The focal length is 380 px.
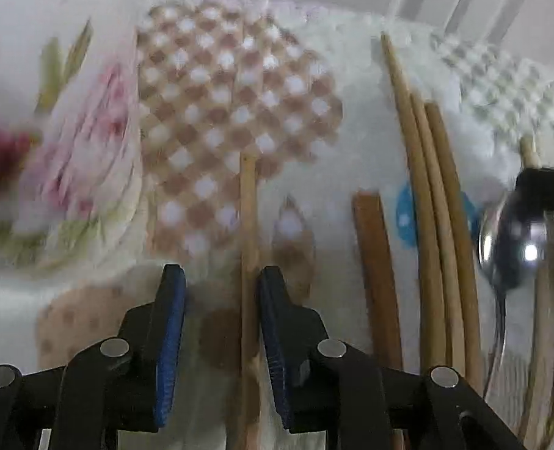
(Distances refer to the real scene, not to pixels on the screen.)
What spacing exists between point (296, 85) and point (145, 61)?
0.242ft

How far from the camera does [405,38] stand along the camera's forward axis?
0.192 metres

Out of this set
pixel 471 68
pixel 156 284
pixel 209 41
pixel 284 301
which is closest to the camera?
pixel 284 301

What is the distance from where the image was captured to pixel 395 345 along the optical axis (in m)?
0.123

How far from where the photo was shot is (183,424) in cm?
10.6

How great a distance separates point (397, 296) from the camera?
0.437ft

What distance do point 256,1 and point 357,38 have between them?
61 millimetres

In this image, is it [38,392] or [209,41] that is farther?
[209,41]

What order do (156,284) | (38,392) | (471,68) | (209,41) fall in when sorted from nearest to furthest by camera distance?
(38,392) < (156,284) < (209,41) < (471,68)

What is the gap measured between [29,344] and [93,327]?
0.026 metres

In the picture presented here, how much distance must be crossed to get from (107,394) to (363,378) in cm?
5.3

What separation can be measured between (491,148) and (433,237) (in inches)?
2.85

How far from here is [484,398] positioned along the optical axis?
0.397 ft

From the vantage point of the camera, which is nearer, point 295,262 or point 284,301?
point 284,301

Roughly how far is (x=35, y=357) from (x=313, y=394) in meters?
0.096

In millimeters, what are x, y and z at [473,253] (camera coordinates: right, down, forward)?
(84, 14, 145)

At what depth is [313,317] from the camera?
0.097 metres

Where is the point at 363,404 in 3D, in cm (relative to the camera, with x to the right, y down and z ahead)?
(1.8, 3.6, 6.8)

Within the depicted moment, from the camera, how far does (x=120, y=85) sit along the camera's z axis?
0.249ft

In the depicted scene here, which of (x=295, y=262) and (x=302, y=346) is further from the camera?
(x=295, y=262)

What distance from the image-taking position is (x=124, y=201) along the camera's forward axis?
0.113 meters

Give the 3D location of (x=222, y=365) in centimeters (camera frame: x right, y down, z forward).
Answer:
(-1.7, 4.6, 11.6)

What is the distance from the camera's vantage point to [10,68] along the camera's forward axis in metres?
0.040
